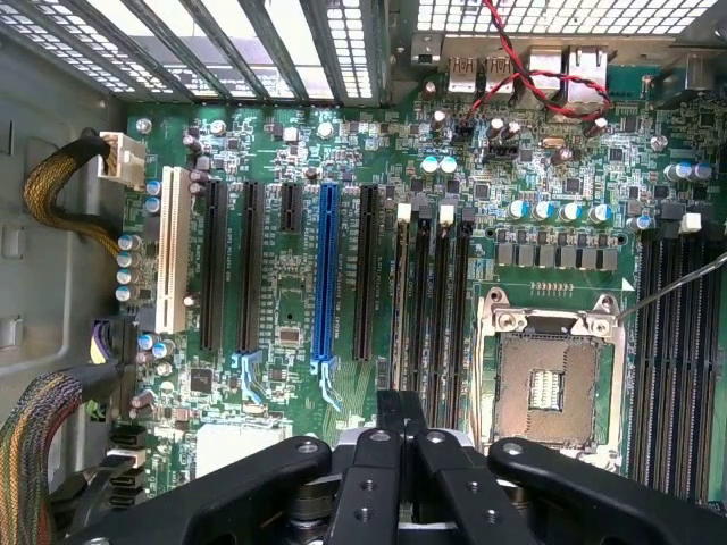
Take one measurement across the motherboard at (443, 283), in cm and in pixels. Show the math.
Real size ≈ 30.9 cm
Opposite edges: (120, 283), (719, 283)
Size in pixels = 719 − 120 = 599 px
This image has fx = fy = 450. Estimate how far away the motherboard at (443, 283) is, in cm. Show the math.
Depth = focal length × real size ÷ size in pixels = 450 × 30.9 ÷ 599 = 23.2 cm
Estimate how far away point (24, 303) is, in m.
0.19
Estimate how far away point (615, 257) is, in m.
0.22
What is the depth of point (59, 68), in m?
0.20
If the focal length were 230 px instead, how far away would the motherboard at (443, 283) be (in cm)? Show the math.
Depth = focal length × real size ÷ size in pixels = 230 × 30.9 ÷ 599 = 11.9 cm
